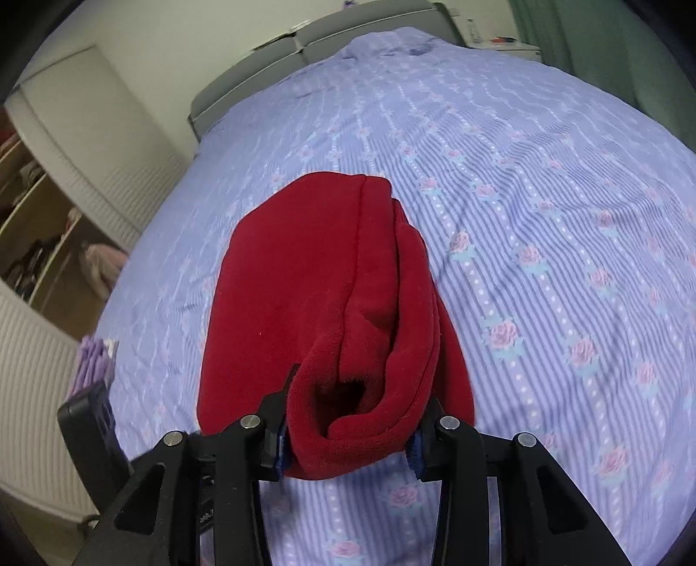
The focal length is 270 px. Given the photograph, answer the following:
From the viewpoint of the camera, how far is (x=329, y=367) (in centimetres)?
8.8

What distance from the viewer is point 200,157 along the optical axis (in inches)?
42.03

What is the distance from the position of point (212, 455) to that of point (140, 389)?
14.52 inches

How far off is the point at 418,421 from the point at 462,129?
1.151ft

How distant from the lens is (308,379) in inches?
3.35

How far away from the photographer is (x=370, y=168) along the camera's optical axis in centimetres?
30.0

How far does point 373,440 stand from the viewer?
72 millimetres

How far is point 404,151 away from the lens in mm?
294

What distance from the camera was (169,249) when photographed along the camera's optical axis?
48.7 cm

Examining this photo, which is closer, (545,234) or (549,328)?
(549,328)

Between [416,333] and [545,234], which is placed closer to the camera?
[416,333]

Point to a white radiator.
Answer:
(34, 392)

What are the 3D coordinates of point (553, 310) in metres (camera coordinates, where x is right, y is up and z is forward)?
(0.136, -0.007, 0.144)

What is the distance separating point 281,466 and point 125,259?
1.857m

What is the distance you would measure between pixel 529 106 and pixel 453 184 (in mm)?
243

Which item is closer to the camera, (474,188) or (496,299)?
(496,299)

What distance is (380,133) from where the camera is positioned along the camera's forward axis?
344mm

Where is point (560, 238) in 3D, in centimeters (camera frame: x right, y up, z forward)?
(16.7, 5.0, 16.1)
